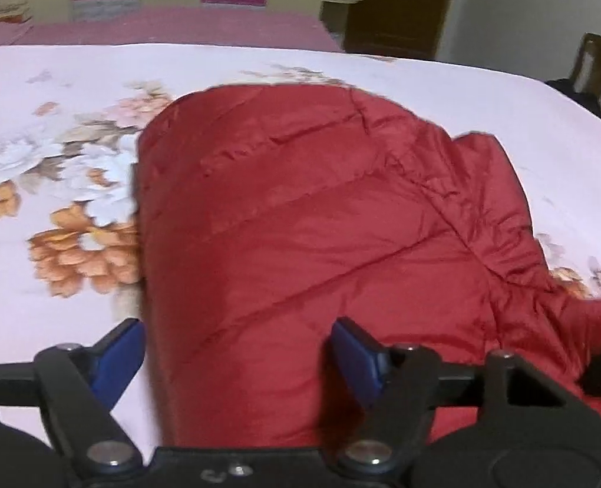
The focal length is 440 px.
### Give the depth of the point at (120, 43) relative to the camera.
54.3 inches

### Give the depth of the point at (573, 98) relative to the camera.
73.5 inches

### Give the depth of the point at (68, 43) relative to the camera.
55.1 inches

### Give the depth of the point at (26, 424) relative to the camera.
6.7 inches

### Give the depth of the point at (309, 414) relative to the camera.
5.1 inches

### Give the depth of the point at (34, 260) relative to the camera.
10.2 inches

